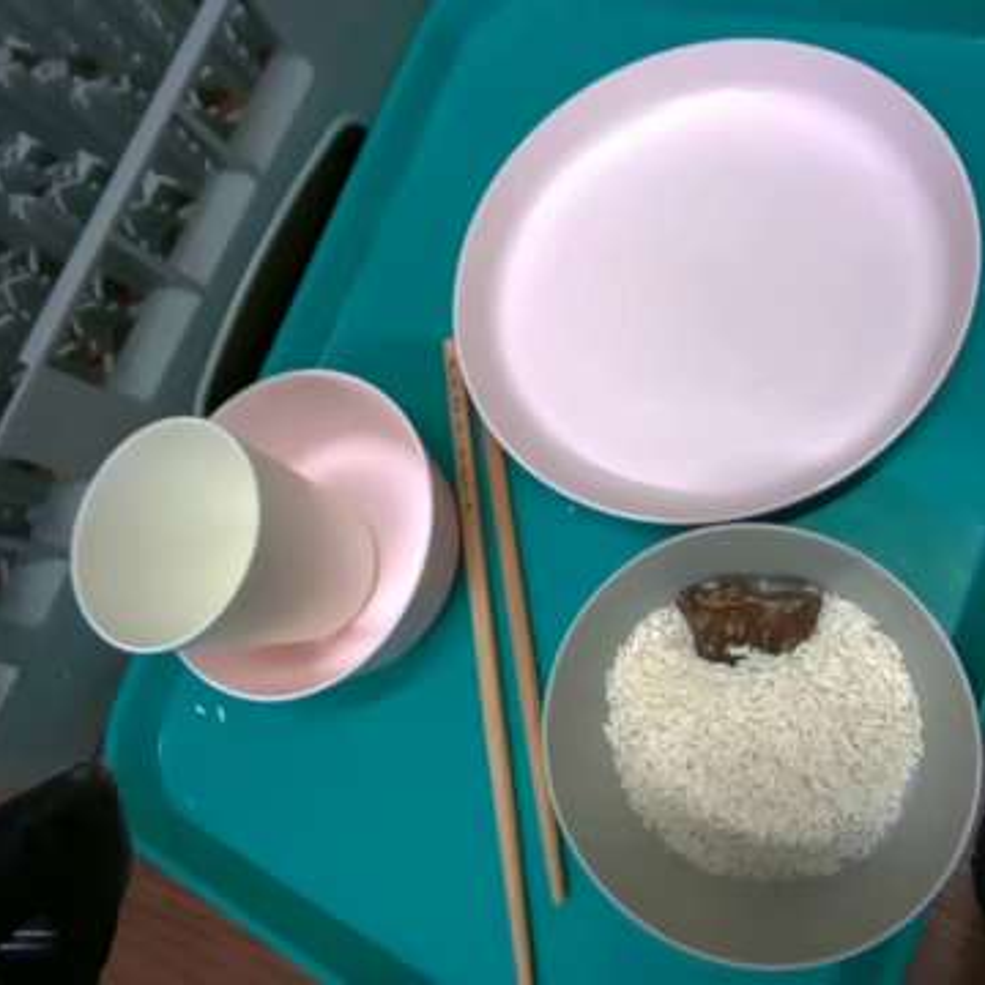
How much more must the gripper move forward for its fingers to be level with the white plate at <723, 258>? (Unit: millimeters)
about 263 mm

The brown food scrap - right of the hand or not? True or false?
true

What's the distance between the gripper's fingertips and the grey-green bowl at <748, 920>? (Unit: millimeters)
about 192 mm

How far is the white cup displaced sideways from the gripper fingers? (Unit: millimeters)
left: 101 mm

left or right of the jaws: the white plate
right

